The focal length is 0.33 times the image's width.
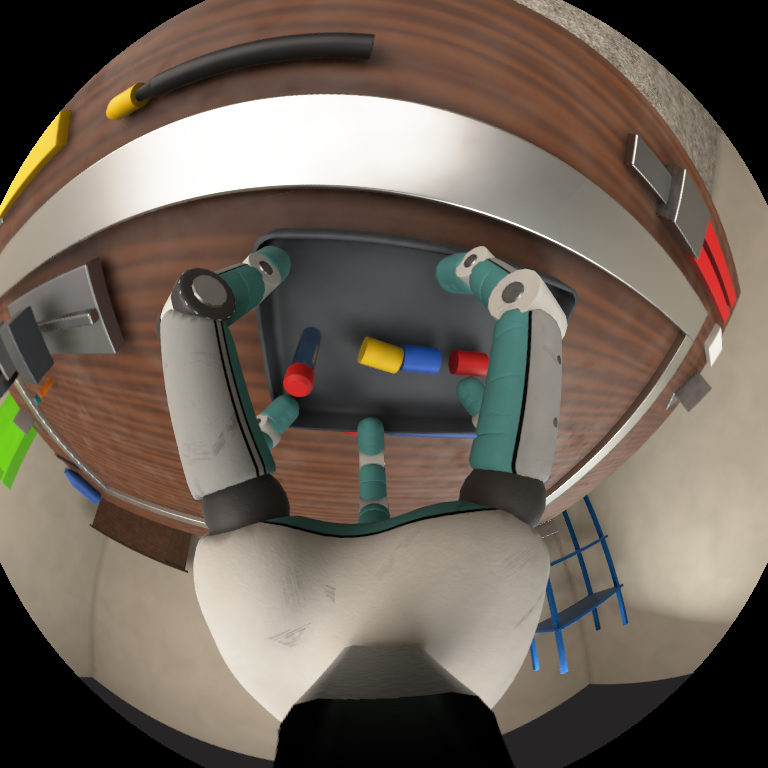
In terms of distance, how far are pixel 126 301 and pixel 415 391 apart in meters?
0.235

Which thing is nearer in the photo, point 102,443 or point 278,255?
point 278,255

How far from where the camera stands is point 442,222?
11.3cm

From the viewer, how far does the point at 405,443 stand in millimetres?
240

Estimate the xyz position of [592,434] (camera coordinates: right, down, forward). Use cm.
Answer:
(31.0, 7.5, 28.6)

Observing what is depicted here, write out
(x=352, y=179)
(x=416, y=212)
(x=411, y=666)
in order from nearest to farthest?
(x=411, y=666)
(x=352, y=179)
(x=416, y=212)

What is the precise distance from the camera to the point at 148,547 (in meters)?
1.017

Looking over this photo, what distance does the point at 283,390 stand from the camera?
0.170 meters

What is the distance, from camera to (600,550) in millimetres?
1406

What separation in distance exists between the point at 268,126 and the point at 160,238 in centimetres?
9.4

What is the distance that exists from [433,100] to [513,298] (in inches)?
4.58

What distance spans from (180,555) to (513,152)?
248.0 centimetres

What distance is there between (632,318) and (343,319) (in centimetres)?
26.1

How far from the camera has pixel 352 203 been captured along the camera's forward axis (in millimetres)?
104

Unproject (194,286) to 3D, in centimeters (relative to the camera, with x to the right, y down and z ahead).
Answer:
(-4.4, -2.2, 4.4)

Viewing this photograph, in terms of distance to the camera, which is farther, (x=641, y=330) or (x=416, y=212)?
(x=641, y=330)

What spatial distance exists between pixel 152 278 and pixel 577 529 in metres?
3.132

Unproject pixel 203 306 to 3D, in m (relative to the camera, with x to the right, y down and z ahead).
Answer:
(-0.041, -0.018, 0.046)

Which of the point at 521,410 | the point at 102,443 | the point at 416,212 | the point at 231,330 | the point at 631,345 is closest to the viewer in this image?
the point at 521,410

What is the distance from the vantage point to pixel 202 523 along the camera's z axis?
40.6cm

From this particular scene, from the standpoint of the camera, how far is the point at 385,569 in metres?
0.030

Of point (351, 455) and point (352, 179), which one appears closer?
point (352, 179)

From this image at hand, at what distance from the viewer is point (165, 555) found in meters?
1.039
